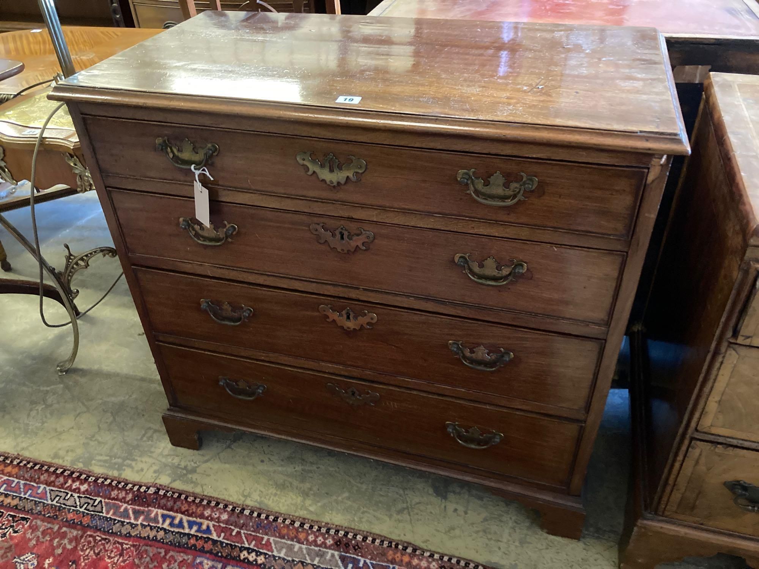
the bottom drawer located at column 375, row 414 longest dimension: 73 cm.
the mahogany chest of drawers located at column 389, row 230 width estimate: 85 cm.
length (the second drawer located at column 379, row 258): 75 cm.
